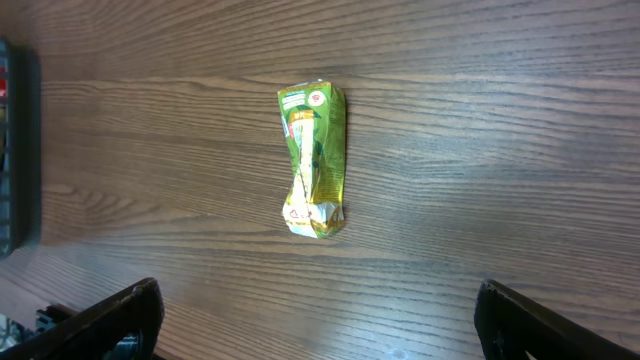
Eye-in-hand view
I want to point straight at the green packet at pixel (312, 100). In my camera view, up or down?
=> up
Along the tool's pointing axis, how far past the tip is the green packet in inches?
=> 8.4in
